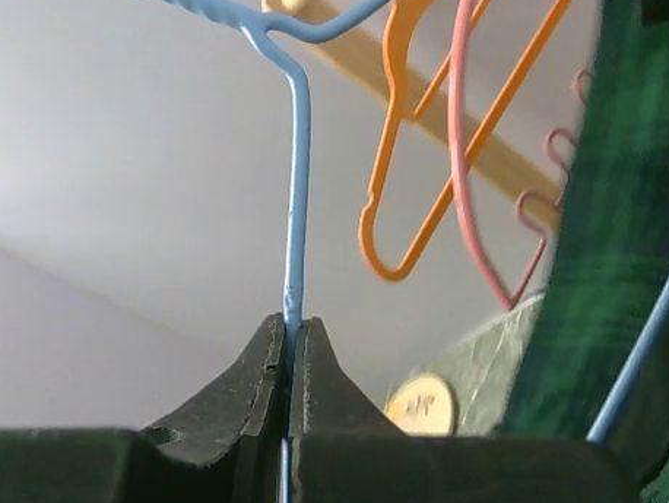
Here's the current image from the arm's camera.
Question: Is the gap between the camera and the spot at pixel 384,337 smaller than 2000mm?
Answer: yes

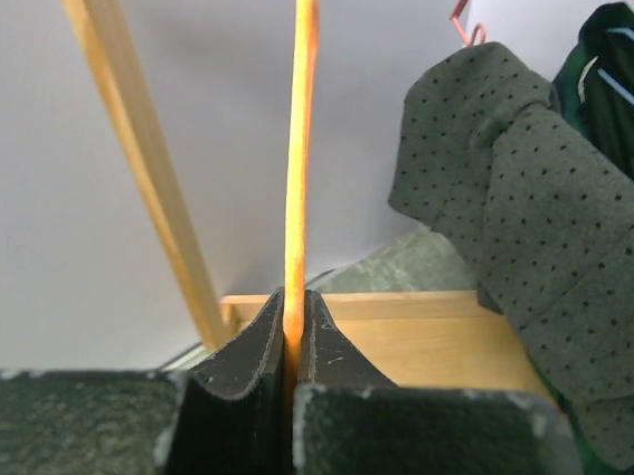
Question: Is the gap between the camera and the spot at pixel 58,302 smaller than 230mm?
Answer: no

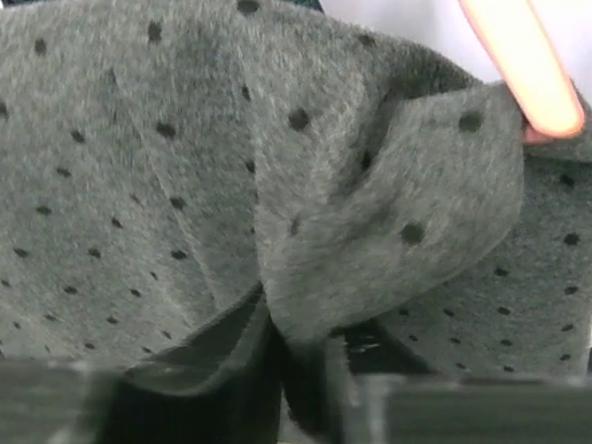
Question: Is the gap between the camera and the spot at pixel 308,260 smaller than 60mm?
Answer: no

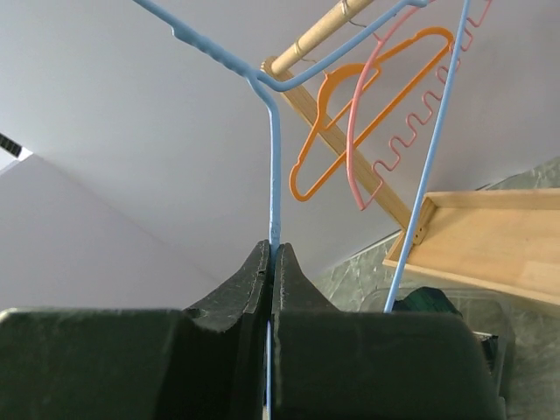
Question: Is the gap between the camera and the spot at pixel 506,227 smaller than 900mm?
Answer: yes

